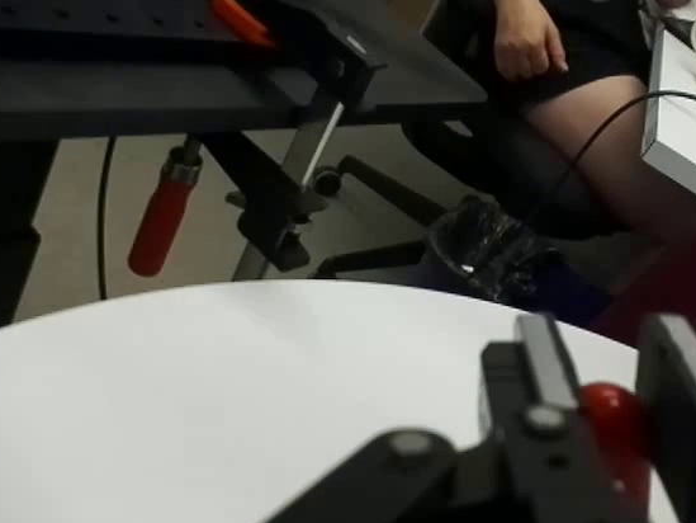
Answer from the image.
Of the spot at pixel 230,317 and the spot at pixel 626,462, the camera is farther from the spot at pixel 230,317.
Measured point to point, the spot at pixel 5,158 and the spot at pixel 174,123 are 115 millimetres apart.
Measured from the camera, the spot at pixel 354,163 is 2254 millimetres away.
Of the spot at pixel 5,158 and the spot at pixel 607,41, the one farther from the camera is the spot at pixel 607,41.
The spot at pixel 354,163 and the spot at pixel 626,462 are 2120 millimetres apart.
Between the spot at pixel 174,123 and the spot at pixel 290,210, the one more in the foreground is the spot at pixel 174,123.
